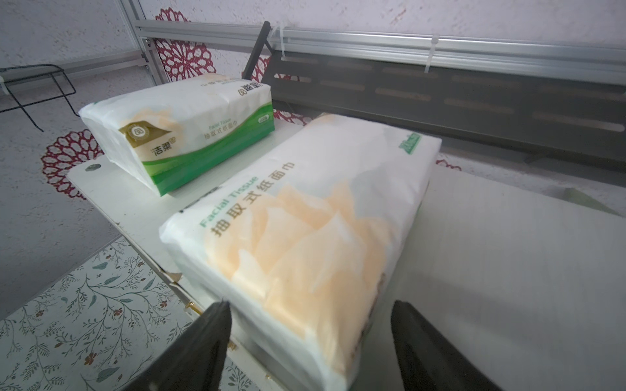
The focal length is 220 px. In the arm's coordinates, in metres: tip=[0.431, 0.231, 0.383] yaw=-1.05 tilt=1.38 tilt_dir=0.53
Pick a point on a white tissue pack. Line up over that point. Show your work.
White tissue pack: at (168, 129)
Going straight down, the gripper lands at: (311, 316)
Gap right in the picture: about -0.104 m
Gap up in the picture: about 0.108 m
Picture right, in the arm's axes = (cos(yaw), sin(yaw)) = (cos(-1.05), sin(-1.05)) = (0.498, -0.867)
Picture up, in the arm's axes = (-sin(yaw), cos(yaw)) = (0.867, 0.498)
Move = gap right * picture right + gap up * picture up = -0.104 * (0.498, -0.867) + 0.108 * (0.867, 0.498) = (0.042, 0.144) m
Target = tip + move = (0.431, 0.231) + (0.042, 0.144) = (0.473, 0.375) m
Distance to move = sqrt(0.042^2 + 0.144^2) = 0.150 m
Already lined up (within 0.02 m)? 0.150 >= 0.02, so no
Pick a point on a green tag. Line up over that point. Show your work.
Green tag: at (409, 143)
Going straight down, the gripper lands at: (311, 316)
Gap right in the picture: about 0.064 m
Gap up in the picture: about 0.085 m
Picture right, in the arm's axes = (cos(yaw), sin(yaw)) = (cos(-1.05), sin(-1.05)) = (0.498, -0.867)
Picture up, in the arm's axes = (-sin(yaw), cos(yaw)) = (0.867, 0.498)
Move = gap right * picture right + gap up * picture up = 0.064 * (0.498, -0.867) + 0.085 * (0.867, 0.498) = (0.106, -0.013) m
Target = tip + move = (0.431, 0.231) + (0.106, -0.013) = (0.537, 0.218) m
Distance to move = sqrt(0.106^2 + (-0.013)^2) = 0.107 m
Already lined up (within 0.02 m)? 0.107 >= 0.02, so no
